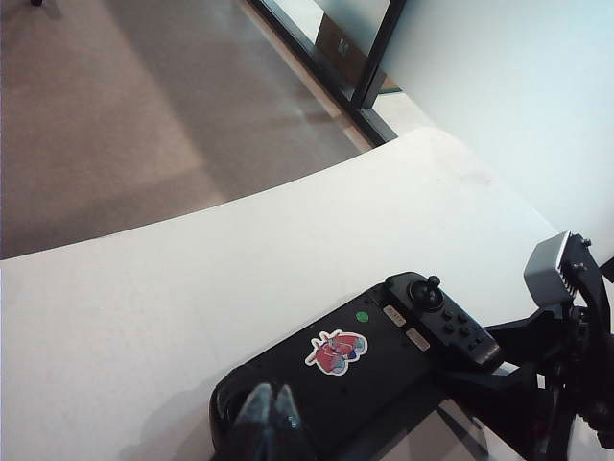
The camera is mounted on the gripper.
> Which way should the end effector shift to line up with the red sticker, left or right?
For the red sticker, it's right.
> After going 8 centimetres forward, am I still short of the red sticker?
Yes
